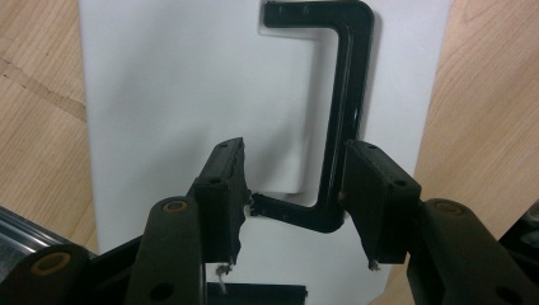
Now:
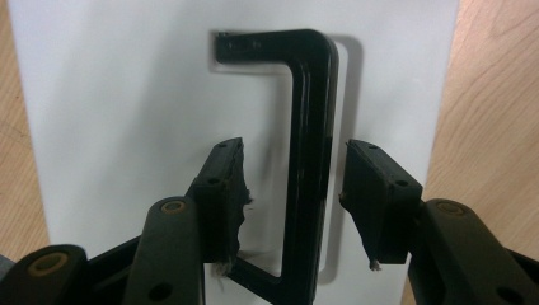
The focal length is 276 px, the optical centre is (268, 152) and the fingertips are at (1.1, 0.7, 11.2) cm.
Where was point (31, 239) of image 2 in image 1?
[50, 196]
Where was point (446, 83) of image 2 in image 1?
[439, 53]
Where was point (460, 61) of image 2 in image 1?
[443, 38]
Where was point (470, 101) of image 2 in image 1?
[447, 72]
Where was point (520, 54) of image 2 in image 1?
[483, 36]
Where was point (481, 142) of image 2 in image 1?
[453, 106]
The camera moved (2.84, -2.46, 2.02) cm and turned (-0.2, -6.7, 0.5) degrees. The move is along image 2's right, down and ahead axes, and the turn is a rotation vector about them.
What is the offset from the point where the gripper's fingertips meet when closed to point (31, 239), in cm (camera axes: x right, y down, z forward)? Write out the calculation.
In image 1: (50, 196)
Lens distortion: small
Corrected for the turn = (50, 196) rotated by (0.2, 6.7, -0.5) degrees = (99, 193)
Shift in x = 99 − 31 = 68 px
Pixels from centre = 99 − 268 = -169 px
Depth = (focal length × move right − pixels from centre × move ahead) / shift = (276 × 2.84 − (-169) × 2.02) / 68 = (783.84 − (-341.38)) / 68 = 1125.22 / 68 = 16.5 cm
Right of the camera ≈ -14.3 cm
Down from the camera ≈ 5.3 cm
Offset = (right, down, depth) − fingertips = (-14.3, 5.3, 16.5) − (1.1, 0.7, 11.2) = (-15.4, 4.6, 5.3) cm
Between the fingers? no
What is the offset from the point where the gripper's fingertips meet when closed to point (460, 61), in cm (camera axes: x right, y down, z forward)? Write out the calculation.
In image 1: (443, 38)
Lens distortion: small
Corrected for the turn = (443, 38) rotated by (0.2, 6.7, -0.5) degrees = (491, 25)
Shift in y = 25 − 61 = -36 px
Pixels from centre = 25 − 152 = -127 px
Depth = (focal length × move down − pixels from centre × move ahead) / shift = (276 × (-2.46) − (-127) × 2.02) / (-36) = (-678.96 − (-256.54)) / (-36) = -422.42 / (-36) = 11.7 cm
Right of the camera ≈ 8.3 cm
Down from the camera ≈ -3.9 cm
Offset = (right, down, depth) − fingertips = (8.3, -3.9, 11.7) − (1.1, 0.7, 11.2) = (7.2, -4.6, 0.5) cm
Between the fingers? no
